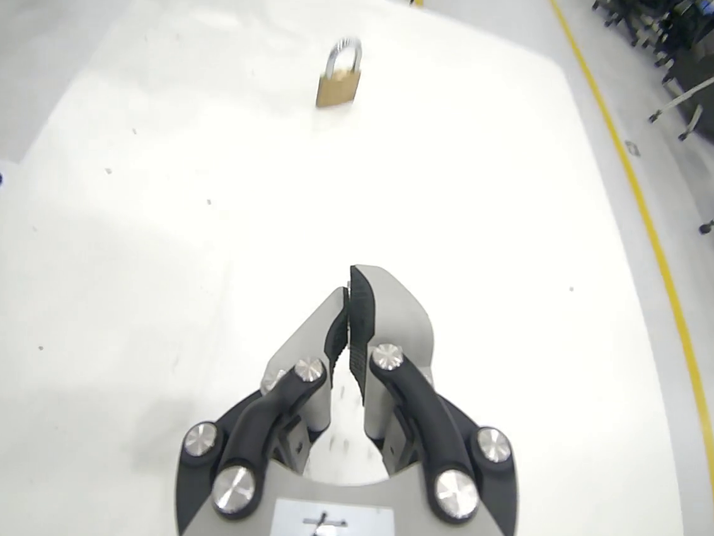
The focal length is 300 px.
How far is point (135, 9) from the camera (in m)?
0.31
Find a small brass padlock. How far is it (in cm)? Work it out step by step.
Location: (338, 89)
Edges: (324, 71), (360, 76)
Apparent size = sqrt((360 - 324)^2 + (76 - 71)^2) = 36 px
True size ≈ 3.6 cm
Distance = focal length * true size / apparent size = 300 * 3.6 / 36 = 30.0 cm
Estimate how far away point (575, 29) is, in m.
2.39
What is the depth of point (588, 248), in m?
0.31
